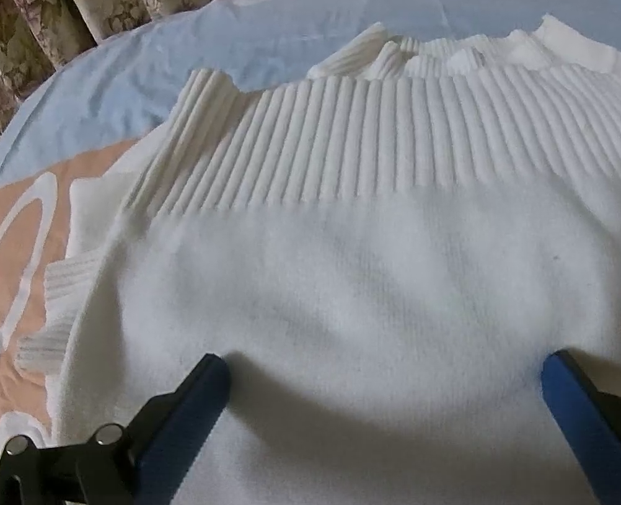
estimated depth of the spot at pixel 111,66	32.6 centimetres
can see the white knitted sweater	Yes
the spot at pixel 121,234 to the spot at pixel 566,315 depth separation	5.7 centimetres
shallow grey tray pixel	Shallow grey tray not found
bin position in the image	Not in frame
